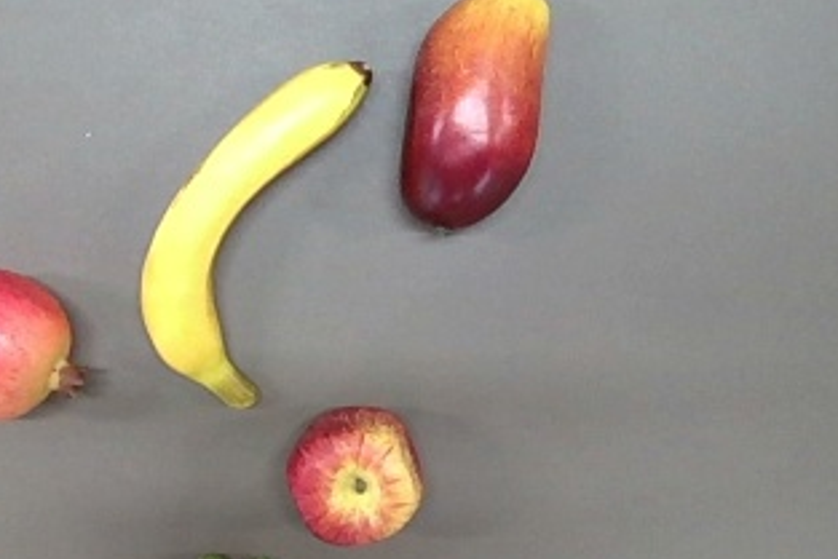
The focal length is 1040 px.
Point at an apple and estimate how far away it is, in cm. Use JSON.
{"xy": [354, 474], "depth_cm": 51.9}
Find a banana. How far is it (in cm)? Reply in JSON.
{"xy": [319, 100], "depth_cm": 51.0}
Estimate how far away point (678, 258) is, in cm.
55.0
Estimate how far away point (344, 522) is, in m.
0.524
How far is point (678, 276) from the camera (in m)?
0.552
